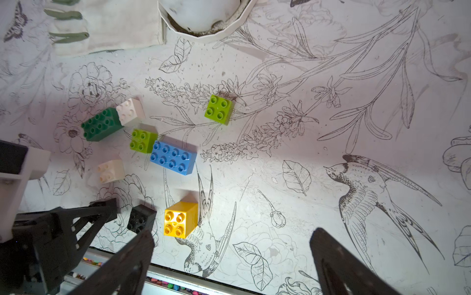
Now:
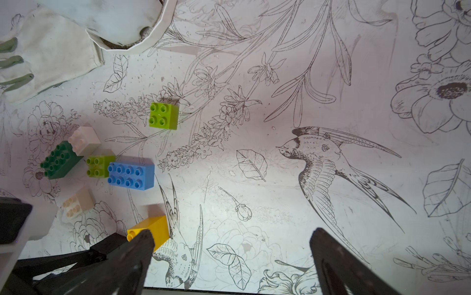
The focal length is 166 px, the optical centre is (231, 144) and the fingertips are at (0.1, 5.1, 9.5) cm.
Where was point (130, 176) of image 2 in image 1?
[174, 158]
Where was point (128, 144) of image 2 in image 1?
[174, 126]
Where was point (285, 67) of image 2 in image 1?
[350, 95]
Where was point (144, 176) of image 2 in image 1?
[188, 162]
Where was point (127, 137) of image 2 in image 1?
[174, 120]
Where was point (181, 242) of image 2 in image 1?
[208, 232]
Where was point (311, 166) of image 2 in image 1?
[354, 192]
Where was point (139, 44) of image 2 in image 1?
[211, 35]
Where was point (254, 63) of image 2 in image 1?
[319, 83]
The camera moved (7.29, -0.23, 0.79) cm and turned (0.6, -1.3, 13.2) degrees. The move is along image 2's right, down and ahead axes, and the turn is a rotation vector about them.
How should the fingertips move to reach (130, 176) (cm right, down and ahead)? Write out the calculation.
In image 1: (174, 158)
Lens distortion: small
With the camera's turn undone = (174, 158) rotated by (-0.6, 1.3, -13.2) degrees = (183, 172)
Parallax in x = 183 - 130 = 53 px
Pixels from centre = 183 - 231 = -48 px
Depth = (focal length * move right - pixels from centre * move ahead) / parallax = (166 * 7.29 - (-48) * 0.79) / 53 = (1210.14 - (-37.92)) / 53 = 1248.06 / 53 = 23.5 cm
Right of the camera: about -14.3 cm
Down from the camera: about 4.2 cm
Offset = (right, down, depth) - fingertips = (-14.3, 4.2, 23.5) - (0.1, 5.1, 9.5) = (-14.4, -0.9, 14.0) cm
Between the fingers? no
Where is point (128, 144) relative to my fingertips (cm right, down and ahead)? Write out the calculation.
In image 1: (174, 126)
Lens distortion: small
With the camera's turn undone = (174, 126) rotated by (-0.6, 1.3, -13.2) degrees = (176, 141)
Parallax in x = 176 - 128 = 48 px
Pixels from centre = 176 - 231 = -55 px
Depth = (focal length * move right - pixels from centre * move ahead) / parallax = (166 * 7.29 - (-55) * 0.79) / 48 = (1210.14 - (-43.45)) / 48 = 1253.59 / 48 = 26.1 cm
Right of the camera = (x - centre x) * depth / focal length = (128 - 231) * 26.1 / 166 = -16.2 cm
Down from the camera = (y - centre y) * depth / focal length = (144 - 144) * 26.1 / 166 = 0.0 cm
Offset = (right, down, depth) - fingertips = (-16.2, 0.0, 26.1) - (0.1, 5.1, 9.5) = (-16.3, -5.1, 16.6) cm
Between the fingers? no
